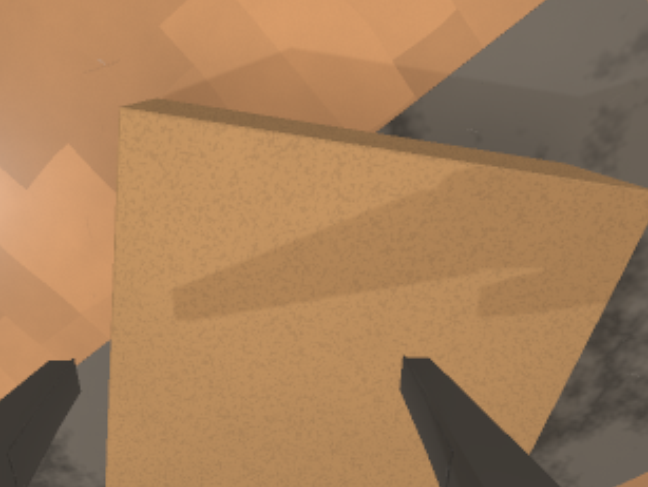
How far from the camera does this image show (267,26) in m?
0.14

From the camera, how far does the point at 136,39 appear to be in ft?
0.45

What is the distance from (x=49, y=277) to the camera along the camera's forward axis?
169 mm

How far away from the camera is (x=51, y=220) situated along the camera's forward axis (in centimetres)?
15.9

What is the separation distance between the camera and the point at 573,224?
14.2 centimetres

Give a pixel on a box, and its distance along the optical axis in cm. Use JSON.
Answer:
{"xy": [328, 304], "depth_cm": 14.2}

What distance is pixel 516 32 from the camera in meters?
0.16
